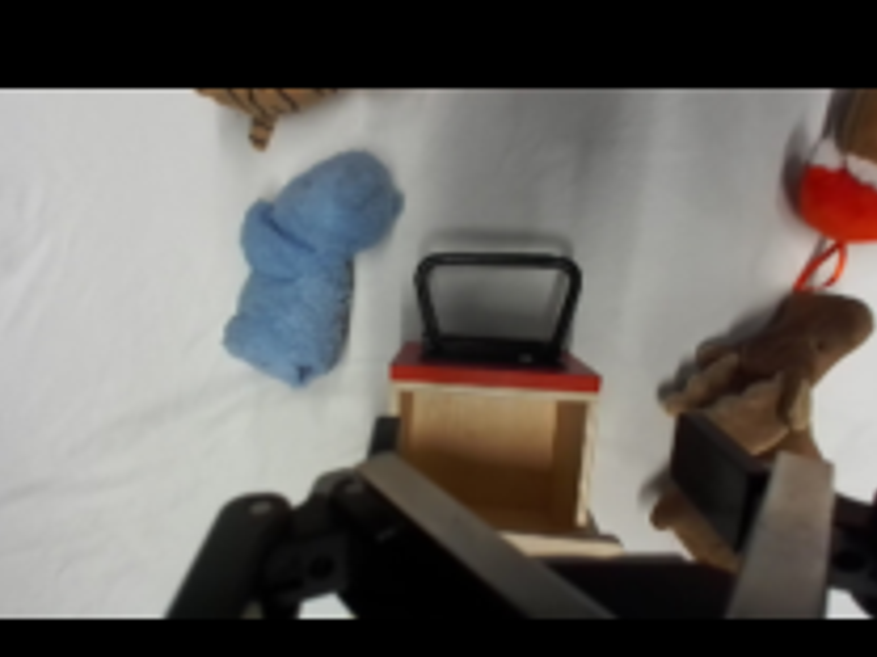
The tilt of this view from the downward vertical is 13°.
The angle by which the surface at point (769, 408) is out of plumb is 74°.
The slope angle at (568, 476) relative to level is 85°.
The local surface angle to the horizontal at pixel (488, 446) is 4°.
